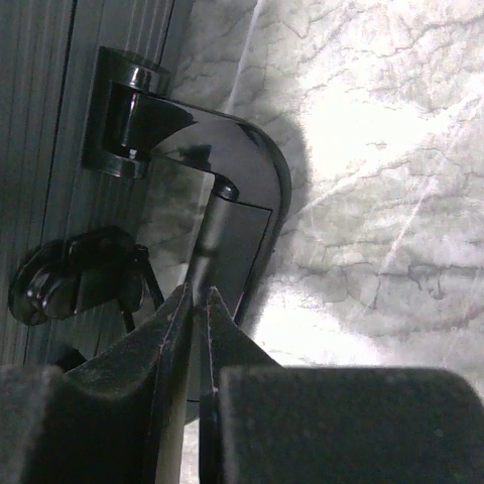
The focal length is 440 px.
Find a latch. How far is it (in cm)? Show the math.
Position in the image: (81, 283)
Edges: (15, 274), (155, 277)
Size in the image = sqrt((155 - 15)**2 + (277 - 274)**2) = 140 px
Actual size ~ 5.1 cm
Depth = focal length * actual size / size in the image = 440 * 5.1 / 140 = 16.0 cm
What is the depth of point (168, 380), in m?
0.084
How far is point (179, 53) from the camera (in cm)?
15.6
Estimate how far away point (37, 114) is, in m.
0.119
